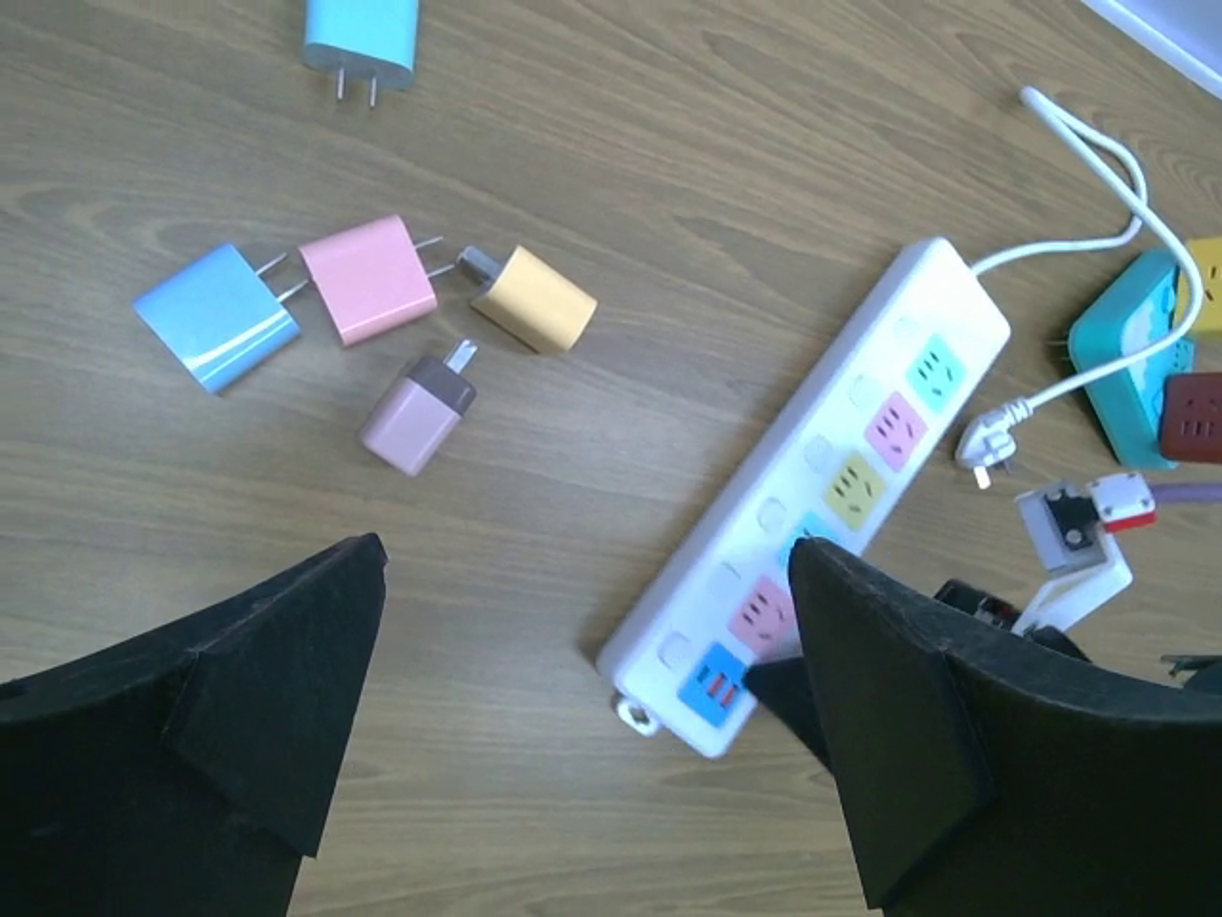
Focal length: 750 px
Question: Suppose the light blue plug located at (363, 39) was accidentally set down in the socket located at (1190, 438)'s spot. To return it, should it go right or left in this view?
Answer: Left.

Question: In this frame rotated by 180 degrees, is the light blue plug located at (363, 39) to the right or left of the socket located at (1190, 438)?
Answer: Right.

Question: In a y-up frame laid over the photo, is the y component of the offset vector from the light blue plug located at (363, 39) toward the small pink adapter located at (413, 419) positive or negative?
Answer: Negative.

Question: With a gradient filter shading the lower part of the frame, which of the small pink adapter located at (413, 419) or the light blue plug located at (363, 39) receives heavier shading?
Answer: The small pink adapter.

Question: Tapping the small pink adapter located at (413, 419) on its left edge sends it which way, toward the centre or away from the centre of the image?
Answer: Toward the centre.

